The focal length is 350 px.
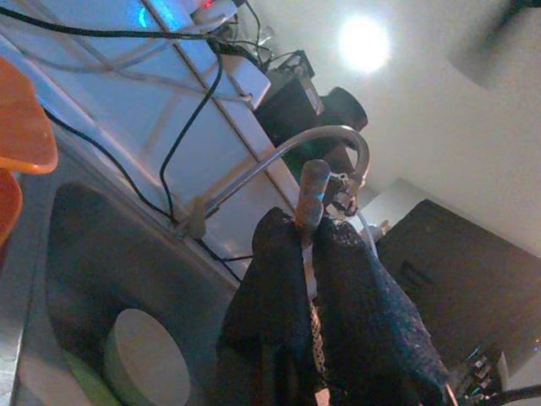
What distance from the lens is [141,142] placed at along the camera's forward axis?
526 mm

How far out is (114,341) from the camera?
0.457 metres

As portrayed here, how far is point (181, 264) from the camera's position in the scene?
1.825 ft

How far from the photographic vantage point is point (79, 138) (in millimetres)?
475

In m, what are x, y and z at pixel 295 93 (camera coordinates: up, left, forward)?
(0.236, -0.052, 0.715)

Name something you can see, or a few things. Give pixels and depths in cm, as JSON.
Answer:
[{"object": "pale bowl", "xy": [148, 364], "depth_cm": 49.5}]

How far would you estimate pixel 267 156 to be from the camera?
58.5 centimetres

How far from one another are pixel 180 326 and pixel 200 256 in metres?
0.128

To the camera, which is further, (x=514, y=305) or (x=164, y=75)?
(x=514, y=305)

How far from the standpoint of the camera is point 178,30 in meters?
0.448

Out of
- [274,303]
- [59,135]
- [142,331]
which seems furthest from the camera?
[142,331]

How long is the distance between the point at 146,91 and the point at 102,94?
0.059 m

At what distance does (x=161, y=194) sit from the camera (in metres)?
0.569

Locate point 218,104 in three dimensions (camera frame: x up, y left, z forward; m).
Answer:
(0.161, 0.084, 0.541)

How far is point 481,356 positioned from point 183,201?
0.585 meters

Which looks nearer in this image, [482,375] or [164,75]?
[164,75]

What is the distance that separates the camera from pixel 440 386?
0.180 ft

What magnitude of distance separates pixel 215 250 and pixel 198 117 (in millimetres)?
276
